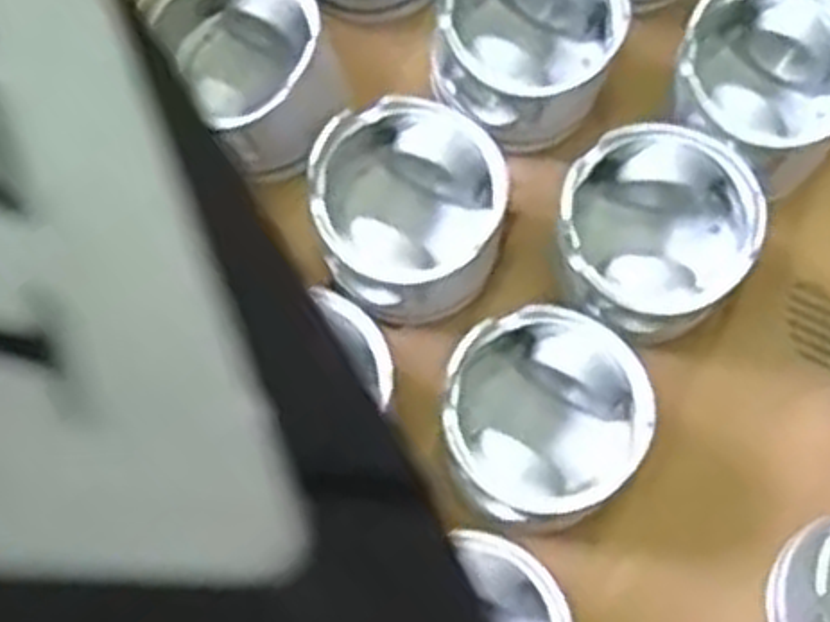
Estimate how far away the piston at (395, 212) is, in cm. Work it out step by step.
Edge pixels: (407, 97), (407, 327)
Physical size ≈ 11.6 cm
Size in the image = 327 - 97 = 230 px
Focal length ≈ 1240 px
Distance = focal length · physical size / size in the image = 1240 · 11.6 / 230 = 62.5 cm
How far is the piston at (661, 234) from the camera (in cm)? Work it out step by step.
Edge pixels: (661, 122), (661, 343)
Physical size ≈ 10.9 cm
Size in the image = 343 - 122 = 221 px
Distance = focal length · physical size / size in the image = 1240 · 10.9 / 221 = 61.2 cm
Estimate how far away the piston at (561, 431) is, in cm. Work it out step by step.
Edge pixels: (544, 304), (544, 532)
Physical size ≈ 10.9 cm
Size in the image = 532 - 304 = 228 px
Distance = focal length · physical size / size in the image = 1240 · 10.9 / 228 = 59.3 cm
